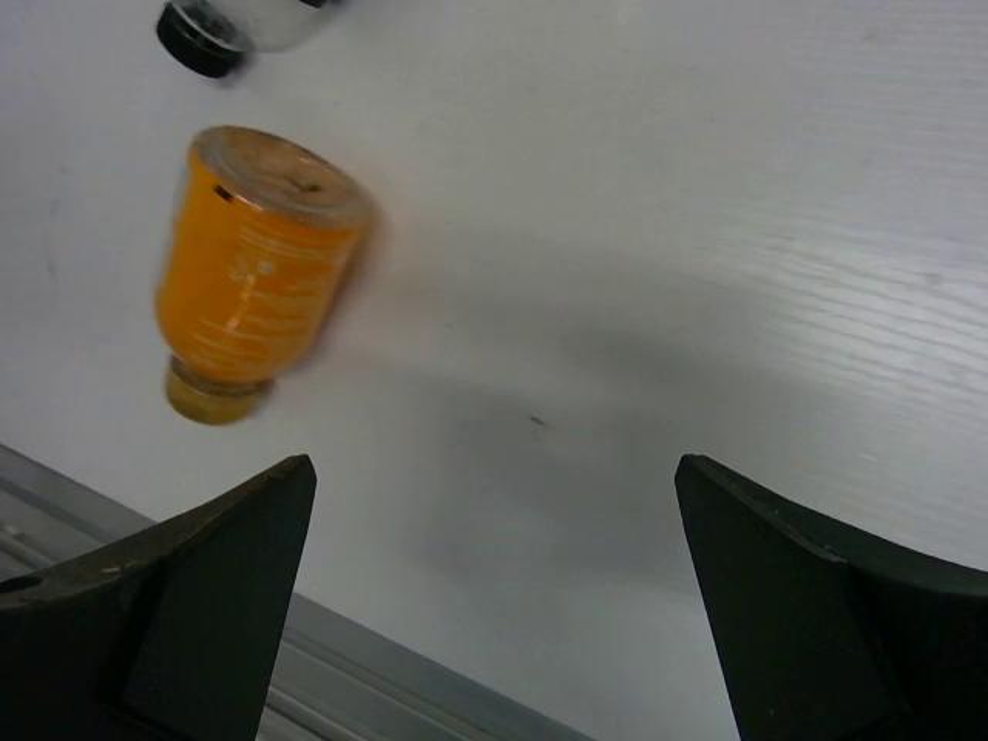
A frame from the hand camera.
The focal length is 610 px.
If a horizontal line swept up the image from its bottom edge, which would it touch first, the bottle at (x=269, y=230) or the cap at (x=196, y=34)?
The bottle

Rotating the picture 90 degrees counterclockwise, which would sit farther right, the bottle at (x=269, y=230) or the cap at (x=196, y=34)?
The bottle

